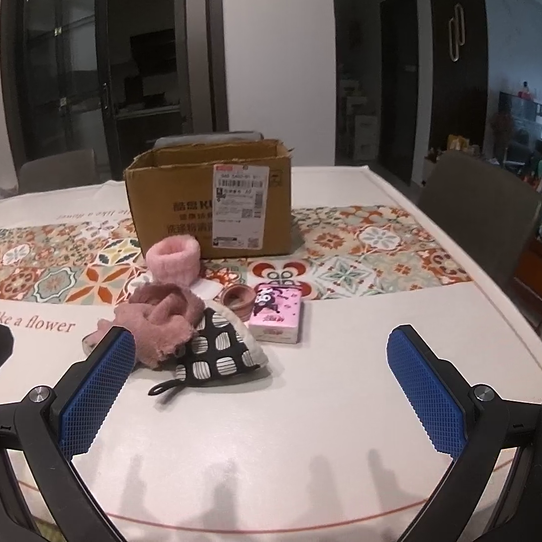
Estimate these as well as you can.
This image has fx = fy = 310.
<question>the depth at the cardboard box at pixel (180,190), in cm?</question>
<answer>39.9 cm</answer>
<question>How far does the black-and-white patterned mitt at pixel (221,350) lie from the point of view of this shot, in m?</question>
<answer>0.259 m</answer>
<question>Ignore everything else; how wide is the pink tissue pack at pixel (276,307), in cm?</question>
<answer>5.0 cm</answer>
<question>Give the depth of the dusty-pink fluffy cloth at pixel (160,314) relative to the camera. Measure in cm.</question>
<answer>27.2 cm</answer>
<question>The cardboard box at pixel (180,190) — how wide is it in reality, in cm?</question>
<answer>22.6 cm</answer>
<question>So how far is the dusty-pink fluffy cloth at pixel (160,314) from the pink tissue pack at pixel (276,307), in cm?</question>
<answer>12.1 cm</answer>
